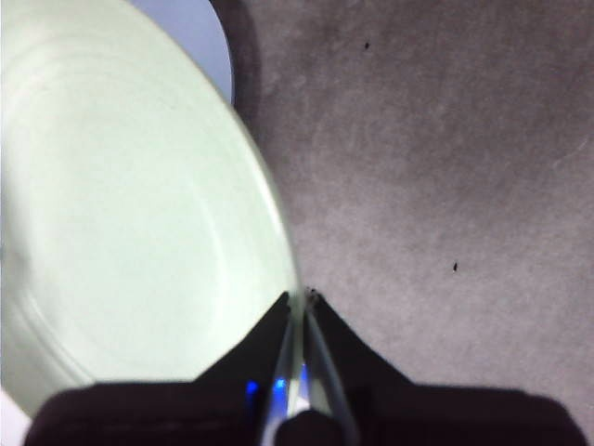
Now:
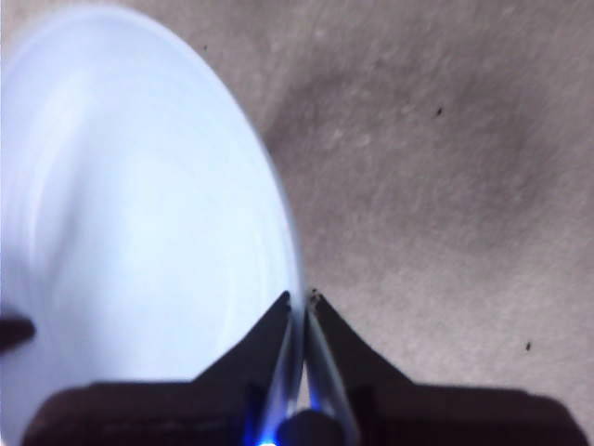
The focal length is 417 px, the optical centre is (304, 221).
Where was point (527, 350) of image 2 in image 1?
[454, 270]
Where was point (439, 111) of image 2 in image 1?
[367, 45]
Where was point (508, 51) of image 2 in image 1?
out of view
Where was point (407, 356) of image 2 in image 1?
[352, 282]
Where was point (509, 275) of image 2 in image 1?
[436, 202]
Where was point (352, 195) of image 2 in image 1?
[293, 137]
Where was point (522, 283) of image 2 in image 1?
[448, 209]
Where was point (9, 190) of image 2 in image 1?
out of view
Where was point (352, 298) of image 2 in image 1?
[301, 234]
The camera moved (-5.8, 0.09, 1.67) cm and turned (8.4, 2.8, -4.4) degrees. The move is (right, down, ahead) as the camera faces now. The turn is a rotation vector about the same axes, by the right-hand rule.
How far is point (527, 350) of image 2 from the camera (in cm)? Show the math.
In image 1: (454, 270)
Lens distortion: small
Without the rotation = (454, 270) rotated by (-8.4, -2.8, 4.4) degrees = (429, 343)
Disparity in x = 429 − 527 = -98 px
Pixels from centre = 429 − 304 = 125 px
Depth = (focal length × move right − pixels from centre × move ahead) ÷ disparity = (417 × (-5.8) − 125 × 1.67) ÷ (-98) = (-2418.6 − 208.75) ÷ (-98) = -2627.35 ÷ (-98) = 26.8 cm
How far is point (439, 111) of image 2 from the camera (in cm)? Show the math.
In image 1: (367, 45)
Lens distortion: small
Without the rotation = (367, 45) rotated by (-8.4, -2.8, 4.4) degrees = (354, 118)
Disparity in x = 354 − 439 = -85 px
Pixels from centre = 354 − 304 = 50 px
Depth = (focal length × move right − pixels from centre × move ahead) ÷ disparity = (417 × (-5.8) − 50 × 1.67) ÷ (-85) = (-2418.6 − 83.5) ÷ (-85) = -2502.1 ÷ (-85) = 29.4 cm
